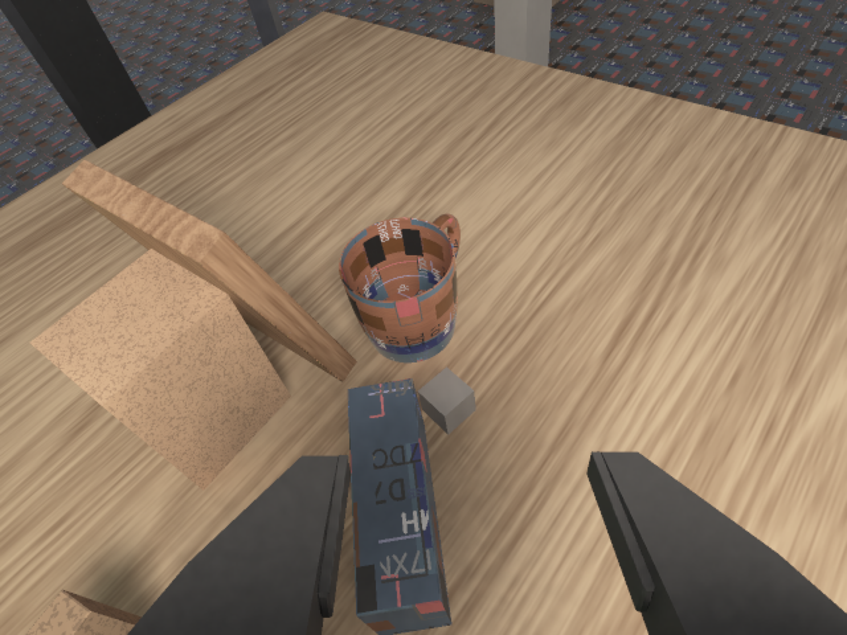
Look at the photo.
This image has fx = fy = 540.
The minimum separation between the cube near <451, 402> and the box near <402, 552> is 7 millimeters.
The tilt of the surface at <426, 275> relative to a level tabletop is 84°.
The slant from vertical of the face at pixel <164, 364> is 0°.
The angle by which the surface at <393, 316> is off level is 89°.
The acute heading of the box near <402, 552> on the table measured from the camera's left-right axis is 83°.
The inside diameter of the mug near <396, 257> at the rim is 76 millimeters.
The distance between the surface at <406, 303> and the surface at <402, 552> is 146 millimeters.
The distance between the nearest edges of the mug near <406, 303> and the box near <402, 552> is 47 millimeters.
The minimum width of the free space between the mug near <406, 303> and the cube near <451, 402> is 25 millimeters.
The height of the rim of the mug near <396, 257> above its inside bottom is 72 millimeters.
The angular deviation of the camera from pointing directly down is 39°.
